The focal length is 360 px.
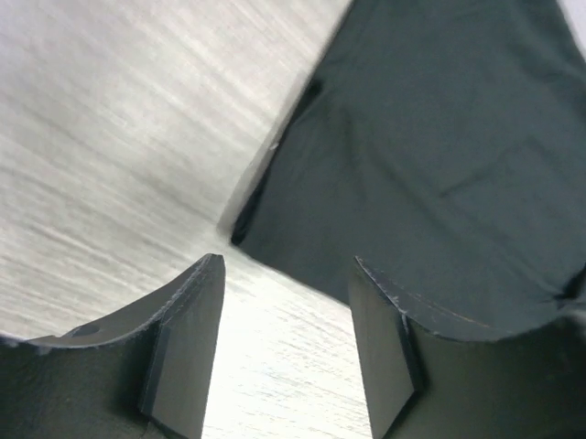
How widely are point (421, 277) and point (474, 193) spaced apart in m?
0.091

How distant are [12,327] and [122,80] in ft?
0.396

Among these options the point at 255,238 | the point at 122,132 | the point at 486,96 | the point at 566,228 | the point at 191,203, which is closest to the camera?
the point at 122,132

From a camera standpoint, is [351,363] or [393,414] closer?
[393,414]

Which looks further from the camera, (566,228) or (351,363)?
(566,228)

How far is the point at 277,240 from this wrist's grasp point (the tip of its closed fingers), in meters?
0.069

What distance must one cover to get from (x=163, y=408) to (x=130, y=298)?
0.112 m

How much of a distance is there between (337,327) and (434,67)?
0.678ft

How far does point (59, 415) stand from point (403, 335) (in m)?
0.066

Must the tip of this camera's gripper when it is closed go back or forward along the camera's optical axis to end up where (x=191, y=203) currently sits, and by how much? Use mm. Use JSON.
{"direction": "forward", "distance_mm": 41}

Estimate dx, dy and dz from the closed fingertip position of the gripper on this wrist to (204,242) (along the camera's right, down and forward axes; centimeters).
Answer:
(-4.5, -0.7, 4.6)

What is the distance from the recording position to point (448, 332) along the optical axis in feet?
0.236

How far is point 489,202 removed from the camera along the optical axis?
323 millimetres

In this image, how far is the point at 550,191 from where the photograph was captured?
1.235 ft

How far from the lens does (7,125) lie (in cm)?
14.8

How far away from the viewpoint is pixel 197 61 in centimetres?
18.4

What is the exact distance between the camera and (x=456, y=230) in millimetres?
303

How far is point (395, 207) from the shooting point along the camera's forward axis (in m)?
0.264

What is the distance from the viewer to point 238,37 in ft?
0.635

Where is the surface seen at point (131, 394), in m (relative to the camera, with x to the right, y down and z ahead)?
(-0.029, 0.031, 0.064)

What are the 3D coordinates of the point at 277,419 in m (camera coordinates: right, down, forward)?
(-0.010, 0.128, 0.231)

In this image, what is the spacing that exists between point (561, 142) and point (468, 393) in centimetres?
42.8

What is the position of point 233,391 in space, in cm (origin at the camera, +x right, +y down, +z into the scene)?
(-3.6, 10.2, 21.3)

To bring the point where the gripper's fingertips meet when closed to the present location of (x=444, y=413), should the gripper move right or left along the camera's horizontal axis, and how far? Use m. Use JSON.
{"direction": "right", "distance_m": 0.031}

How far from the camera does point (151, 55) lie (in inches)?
6.80

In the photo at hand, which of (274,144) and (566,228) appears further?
(566,228)

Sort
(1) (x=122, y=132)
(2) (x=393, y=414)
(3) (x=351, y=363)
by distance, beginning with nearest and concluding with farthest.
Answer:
(2) (x=393, y=414), (1) (x=122, y=132), (3) (x=351, y=363)
